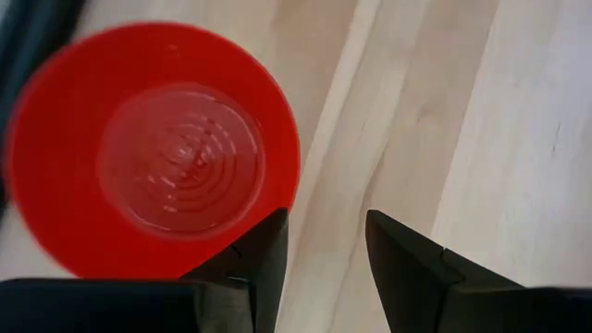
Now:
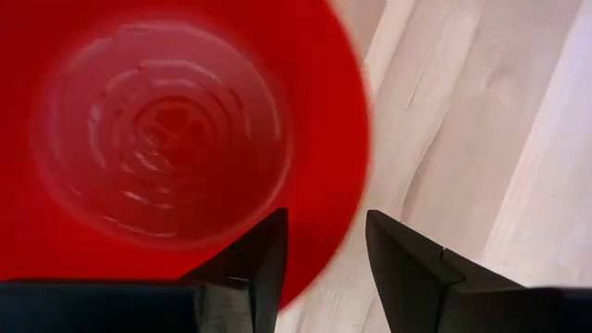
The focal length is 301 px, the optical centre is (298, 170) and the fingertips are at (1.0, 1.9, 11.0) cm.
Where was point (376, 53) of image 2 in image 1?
[332, 102]
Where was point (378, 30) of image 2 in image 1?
[332, 85]
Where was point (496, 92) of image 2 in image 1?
[425, 125]
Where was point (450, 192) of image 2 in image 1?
[396, 199]
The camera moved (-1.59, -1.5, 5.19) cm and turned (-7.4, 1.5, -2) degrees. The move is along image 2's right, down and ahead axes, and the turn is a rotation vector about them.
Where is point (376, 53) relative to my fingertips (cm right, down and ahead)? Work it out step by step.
Same point in image 1: (332, 102)
Lens distortion: small
Corrected for the turn = (332, 102) rotated by (7.4, -1.5, 2) degrees = (328, 61)
Disparity in x = 328 − 376 = -48 px
Pixels from centre = 328 − 298 = 30 px
Depth = (focal length × move right − pixels from centre × move ahead) / disparity = (301 × (-1.59) − 30 × 5.19) / (-48) = (-478.59 − 155.7) / (-48) = -634.29 / (-48) = 13.2 cm
Right of the camera = (x − centre x) × depth / focal length = (376 − 298) × 13.2 / 301 = 3.4 cm
Down from the camera = (y − centre y) × depth / focal length = (53 − 170) × 13.2 / 301 = -5.1 cm
Offset = (right, down, depth) − fingertips = (3.4, -5.1, 13.2) − (1.0, 1.9, 11.0) = (2.4, -7.0, 2.2) cm
Between the fingers? no
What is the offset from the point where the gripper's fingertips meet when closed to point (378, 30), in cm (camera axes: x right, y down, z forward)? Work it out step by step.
Same point in image 1: (332, 85)
Lens distortion: small
Corrected for the turn = (332, 85) rotated by (7.4, -1.5, 2) degrees = (329, 43)
Disparity in x = 329 − 378 = -49 px
Pixels from centre = 329 − 298 = 31 px
Depth = (focal length × move right − pixels from centre × move ahead) / disparity = (301 × (-1.59) − 31 × 5.19) / (-49) = (-478.59 − 160.89) / (-49) = -639.48 / (-49) = 13.1 cm
Right of the camera = (x − centre x) × depth / focal length = (378 − 298) × 13.1 / 301 = 3.5 cm
Down from the camera = (y − centre y) × depth / focal length = (30 − 170) × 13.1 / 301 = -6.1 cm
Offset = (right, down, depth) − fingertips = (3.5, -6.1, 13.1) − (1.0, 1.9, 11.0) = (2.5, -8.0, 2.1) cm
Between the fingers? no
